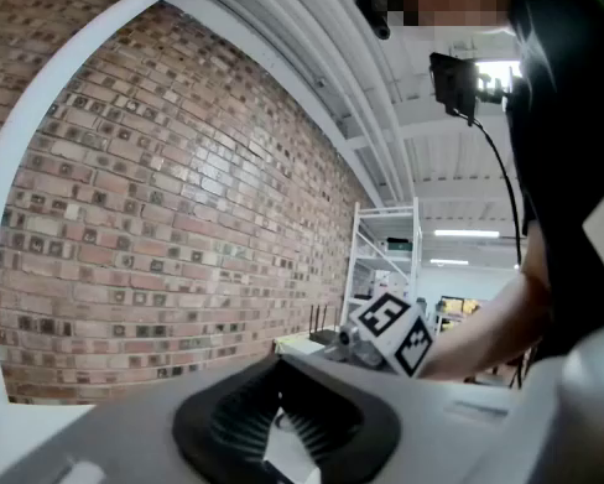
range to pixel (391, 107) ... 61in
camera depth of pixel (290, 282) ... 44in
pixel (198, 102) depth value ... 25in
